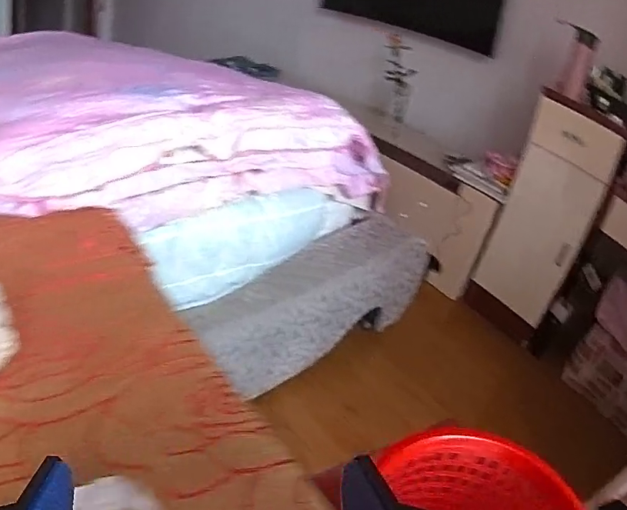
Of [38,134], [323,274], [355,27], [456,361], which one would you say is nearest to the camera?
[38,134]

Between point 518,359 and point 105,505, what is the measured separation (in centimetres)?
149.2

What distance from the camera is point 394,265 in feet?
3.735

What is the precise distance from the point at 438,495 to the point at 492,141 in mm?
1710

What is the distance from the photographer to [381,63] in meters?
2.064

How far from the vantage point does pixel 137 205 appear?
68.6 cm

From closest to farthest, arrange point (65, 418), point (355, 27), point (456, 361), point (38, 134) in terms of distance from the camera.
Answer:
point (65, 418), point (38, 134), point (456, 361), point (355, 27)

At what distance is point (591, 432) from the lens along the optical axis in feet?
3.966

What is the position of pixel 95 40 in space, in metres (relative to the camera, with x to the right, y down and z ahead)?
(-0.793, -0.897, 1.618)

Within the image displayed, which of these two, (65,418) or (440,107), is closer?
(65,418)

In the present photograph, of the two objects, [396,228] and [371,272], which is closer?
[371,272]

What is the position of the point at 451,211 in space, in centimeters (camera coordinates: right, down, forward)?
(47.0, -15.6, 156.3)

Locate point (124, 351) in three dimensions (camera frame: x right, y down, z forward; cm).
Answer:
(-9.9, 5.0, 23.2)

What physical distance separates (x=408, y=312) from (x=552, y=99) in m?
0.809

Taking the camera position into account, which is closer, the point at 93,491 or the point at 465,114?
the point at 93,491

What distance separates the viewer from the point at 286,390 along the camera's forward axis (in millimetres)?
1039

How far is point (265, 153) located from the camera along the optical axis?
2.824 feet

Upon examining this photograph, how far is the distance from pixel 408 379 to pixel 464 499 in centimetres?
87.8

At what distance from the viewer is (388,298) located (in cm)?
121.1

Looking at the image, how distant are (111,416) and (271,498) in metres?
0.083

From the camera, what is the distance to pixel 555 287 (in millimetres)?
1371

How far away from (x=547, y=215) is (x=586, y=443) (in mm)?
669

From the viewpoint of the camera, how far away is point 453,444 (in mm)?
309
